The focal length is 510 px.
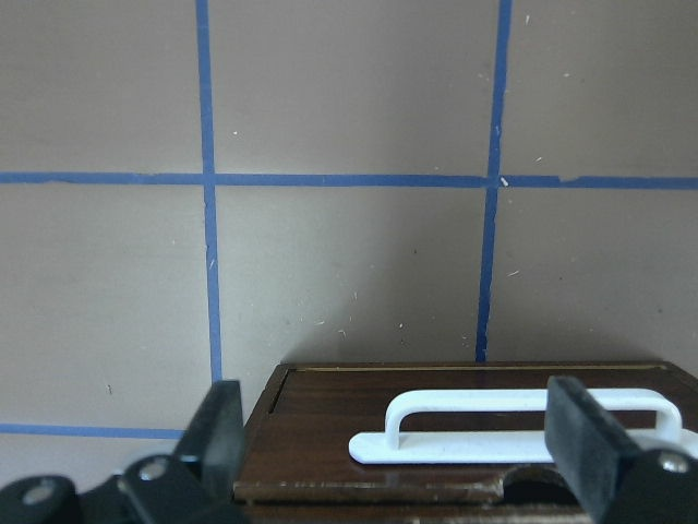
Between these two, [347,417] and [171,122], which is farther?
[171,122]

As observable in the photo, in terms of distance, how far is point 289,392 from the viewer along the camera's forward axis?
40.2cm

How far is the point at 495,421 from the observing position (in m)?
0.335

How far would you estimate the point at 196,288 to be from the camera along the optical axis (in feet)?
1.491

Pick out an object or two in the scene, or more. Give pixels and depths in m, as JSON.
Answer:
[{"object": "handle", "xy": [525, 425], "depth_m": 0.333}]

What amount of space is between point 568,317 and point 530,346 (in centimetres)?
4.1

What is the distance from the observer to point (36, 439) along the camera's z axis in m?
0.489

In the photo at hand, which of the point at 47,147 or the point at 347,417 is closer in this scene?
the point at 347,417

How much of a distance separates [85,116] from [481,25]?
0.336m

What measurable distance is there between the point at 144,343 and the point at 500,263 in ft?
1.071

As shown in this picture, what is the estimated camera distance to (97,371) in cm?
47.3

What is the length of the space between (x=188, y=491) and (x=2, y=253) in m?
0.470

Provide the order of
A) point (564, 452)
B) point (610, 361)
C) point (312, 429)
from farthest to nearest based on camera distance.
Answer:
point (610, 361)
point (312, 429)
point (564, 452)

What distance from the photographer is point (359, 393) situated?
1.296ft

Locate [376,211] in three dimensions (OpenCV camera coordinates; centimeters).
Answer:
(1.6, -4.2, 43.4)

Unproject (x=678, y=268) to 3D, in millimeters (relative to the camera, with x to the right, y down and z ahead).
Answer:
(272, 6, 431)

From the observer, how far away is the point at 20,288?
462 millimetres

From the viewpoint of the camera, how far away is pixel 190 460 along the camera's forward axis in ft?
0.352
